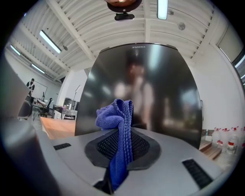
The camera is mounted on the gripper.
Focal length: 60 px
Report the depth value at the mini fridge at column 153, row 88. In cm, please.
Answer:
Roughly 12.8 cm.
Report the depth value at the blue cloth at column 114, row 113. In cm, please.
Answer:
Roughly 10.2 cm.
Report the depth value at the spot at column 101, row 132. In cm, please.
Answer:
Roughly 7.7 cm.
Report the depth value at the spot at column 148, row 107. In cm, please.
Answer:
Roughly 11.9 cm.
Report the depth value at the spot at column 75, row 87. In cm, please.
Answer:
Roughly 272.4 cm.
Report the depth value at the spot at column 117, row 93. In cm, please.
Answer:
Roughly 14.3 cm.
